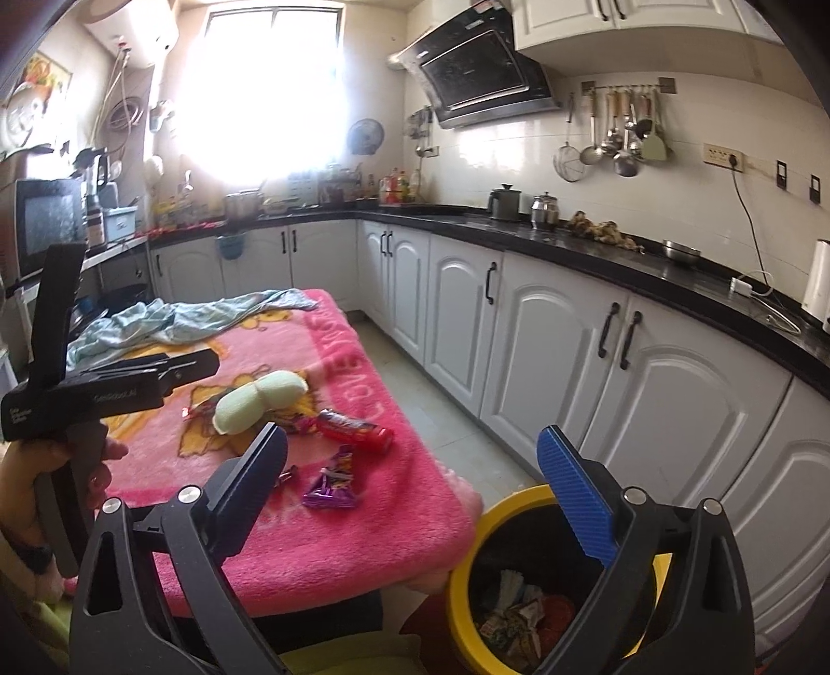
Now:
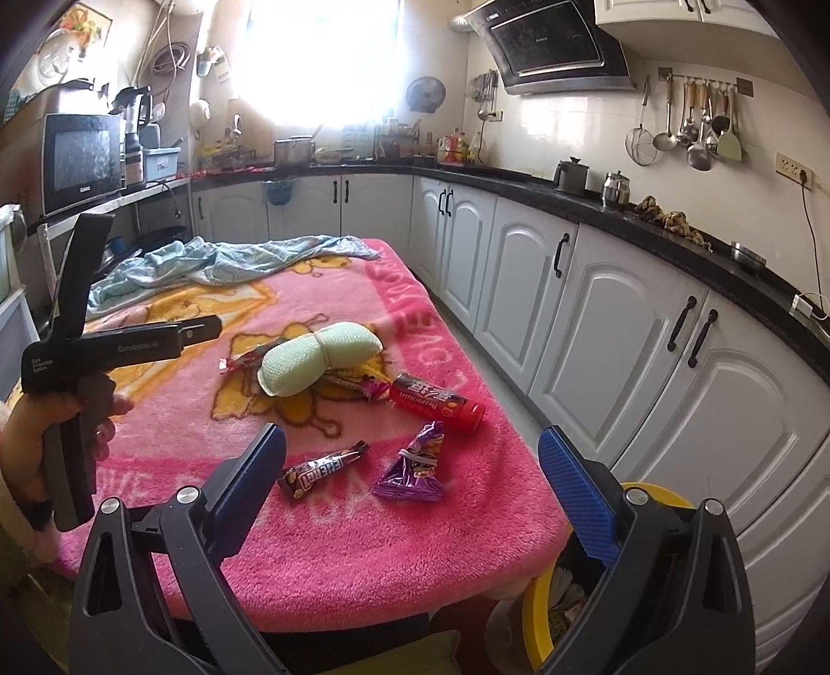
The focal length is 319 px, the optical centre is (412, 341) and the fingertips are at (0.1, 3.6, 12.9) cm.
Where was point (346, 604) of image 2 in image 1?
[282, 587]
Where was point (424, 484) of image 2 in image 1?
[340, 494]
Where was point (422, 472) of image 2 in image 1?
[339, 485]
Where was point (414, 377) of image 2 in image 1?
[337, 411]
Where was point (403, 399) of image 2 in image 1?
[326, 429]
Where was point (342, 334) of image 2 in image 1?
[274, 381]
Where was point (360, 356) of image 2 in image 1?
[289, 399]
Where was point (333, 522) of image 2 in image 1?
[272, 527]
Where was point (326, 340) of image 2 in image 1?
[262, 387]
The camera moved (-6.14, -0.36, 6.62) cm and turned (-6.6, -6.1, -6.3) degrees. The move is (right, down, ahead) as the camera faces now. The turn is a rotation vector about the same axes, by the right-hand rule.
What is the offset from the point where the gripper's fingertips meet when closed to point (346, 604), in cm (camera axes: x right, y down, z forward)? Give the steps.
Same point in image 1: (282, 587)
Lens distortion: significant, but it mostly cancels in the depth
Corrected for the turn = (282, 587) rotated by (6.6, 6.1, 6.3) degrees = (307, 513)
Parallax in y = 513 - 604 = -91 px
Pixels from centre = 513 - 341 = 172 px
Depth = (focal length * move down - pixels from centre * move ahead) / parallax = (319 * (-0.36) - 172 * 6.62) / (-91) = (-114.84 - 1138.64) / (-91) = -1253.48 / (-91) = 13.8 cm
Right of the camera ~ -3.9 cm
Down from the camera ~ 15.6 cm
Offset = (right, down, depth) - fingertips = (-3.9, 15.6, 13.8) - (0.1, 3.6, 12.9) = (-4.0, 12.0, 0.9) cm
Between the fingers? no
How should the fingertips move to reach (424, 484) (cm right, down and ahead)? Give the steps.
Same point in image 1: (340, 494)
Lens distortion: too large to triangulate
Depth by eye ~ 22.6 cm
Right of the camera ~ 0.9 cm
Down from the camera ~ 10.9 cm
Offset = (right, down, depth) - fingertips = (0.9, 10.9, 22.6) - (0.1, 3.6, 12.9) = (0.8, 7.3, 9.7) cm
Between the fingers? no
